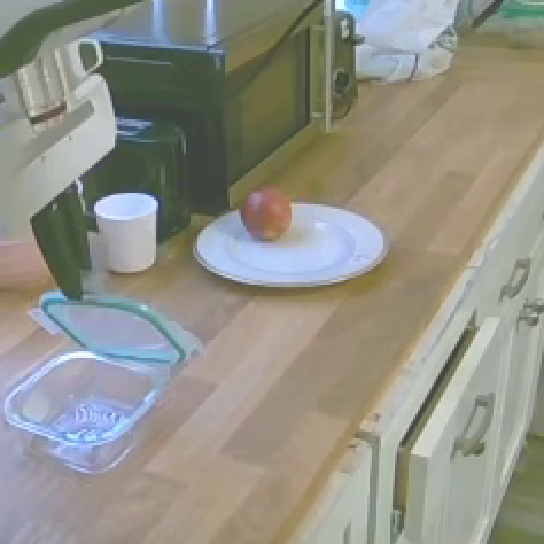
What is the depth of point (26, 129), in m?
0.702
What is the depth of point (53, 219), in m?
0.749
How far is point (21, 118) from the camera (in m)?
0.697
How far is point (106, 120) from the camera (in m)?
0.805
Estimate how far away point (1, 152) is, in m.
0.675
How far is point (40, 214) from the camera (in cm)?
75.2
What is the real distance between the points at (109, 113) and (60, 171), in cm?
9.3
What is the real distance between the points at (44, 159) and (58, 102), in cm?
4.7
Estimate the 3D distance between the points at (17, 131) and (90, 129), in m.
0.105
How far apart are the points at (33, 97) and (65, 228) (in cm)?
12.4
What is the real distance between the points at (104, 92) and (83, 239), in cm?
13.0
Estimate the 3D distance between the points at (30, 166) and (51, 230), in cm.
7.1
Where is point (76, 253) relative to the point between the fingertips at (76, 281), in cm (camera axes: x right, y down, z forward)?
0.2, -2.4, -2.1
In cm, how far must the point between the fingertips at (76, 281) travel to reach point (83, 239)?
3.9
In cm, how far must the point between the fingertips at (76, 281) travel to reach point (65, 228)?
5.9
